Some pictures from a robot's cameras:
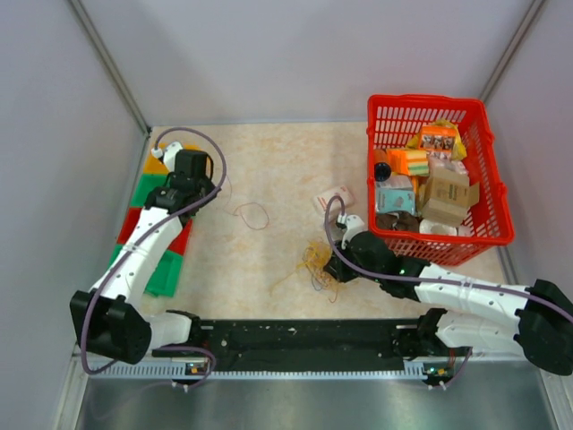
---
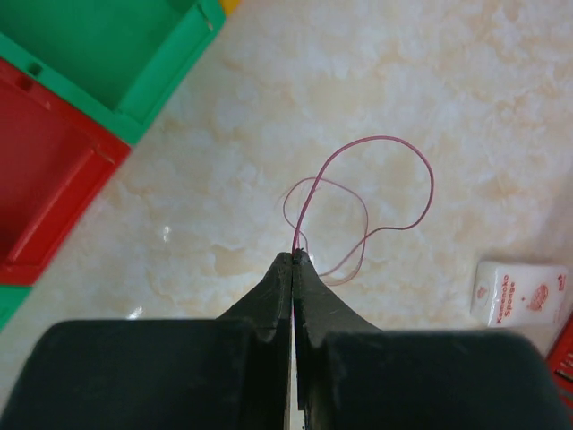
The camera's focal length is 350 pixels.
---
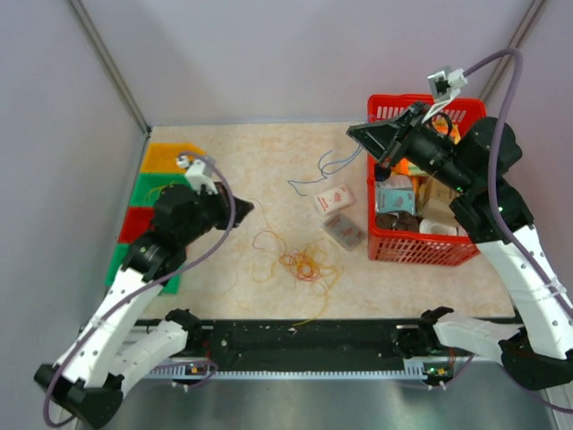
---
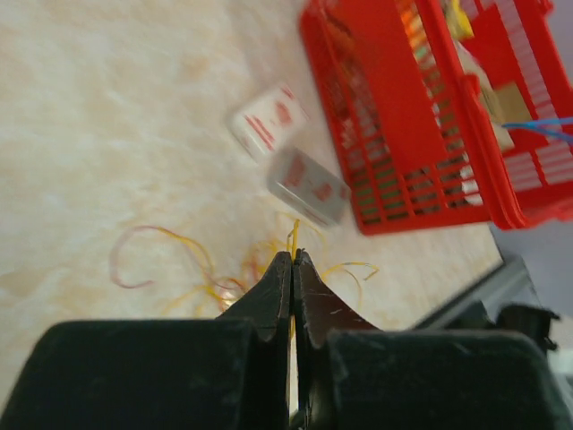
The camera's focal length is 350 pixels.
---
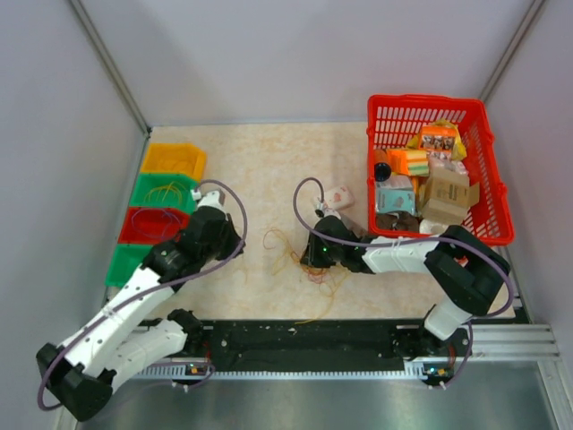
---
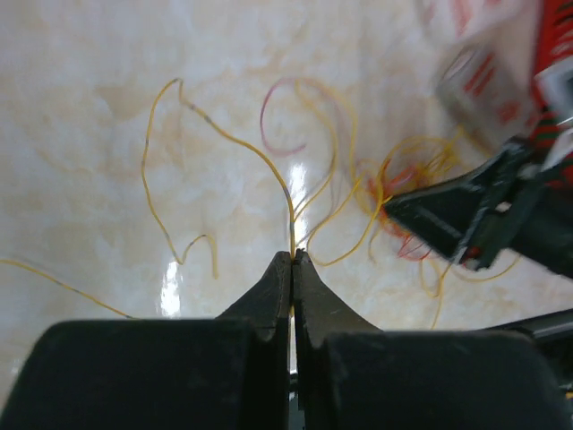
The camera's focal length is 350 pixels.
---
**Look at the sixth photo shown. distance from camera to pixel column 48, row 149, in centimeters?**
Pixel column 48, row 149 sits about 23.9 cm away.

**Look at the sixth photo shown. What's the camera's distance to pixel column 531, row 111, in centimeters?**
Close to 36.6 cm.

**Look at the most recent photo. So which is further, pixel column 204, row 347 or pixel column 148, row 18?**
Pixel column 148, row 18 is further.

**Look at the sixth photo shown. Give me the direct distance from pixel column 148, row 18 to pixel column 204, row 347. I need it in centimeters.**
roughly 28.6 cm

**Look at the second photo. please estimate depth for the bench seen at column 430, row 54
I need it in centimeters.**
It's roughly 35.2 cm from the lens.

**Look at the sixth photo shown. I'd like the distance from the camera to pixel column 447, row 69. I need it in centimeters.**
Pixel column 447, row 69 sits about 35.3 cm away.

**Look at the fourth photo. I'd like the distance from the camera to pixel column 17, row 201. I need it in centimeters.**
Approximately 32.3 cm.

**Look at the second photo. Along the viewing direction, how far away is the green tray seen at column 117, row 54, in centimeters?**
27.0 cm, roughly.

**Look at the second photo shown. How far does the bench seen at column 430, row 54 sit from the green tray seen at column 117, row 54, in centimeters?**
Close to 29.2 cm.

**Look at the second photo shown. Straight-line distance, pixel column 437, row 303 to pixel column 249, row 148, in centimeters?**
Somewhere around 26.4 cm.

